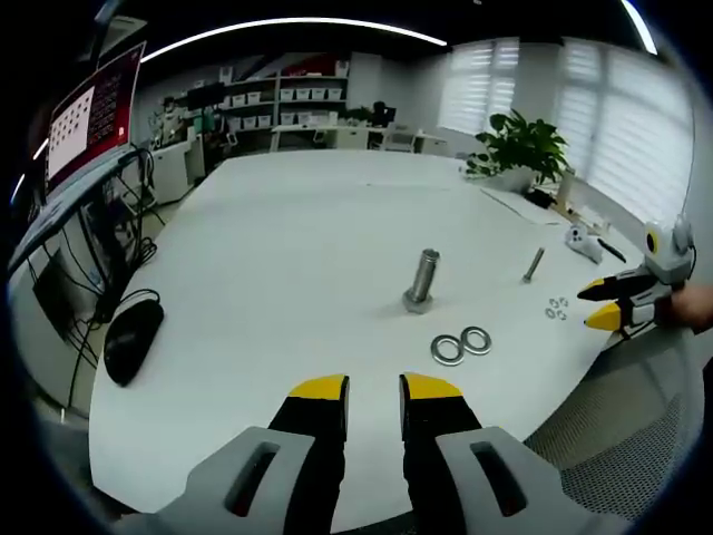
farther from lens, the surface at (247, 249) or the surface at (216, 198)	The surface at (216, 198).
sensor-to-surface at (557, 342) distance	22.0 centimetres.
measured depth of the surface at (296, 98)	395.2 centimetres.
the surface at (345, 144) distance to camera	272.2 centimetres.
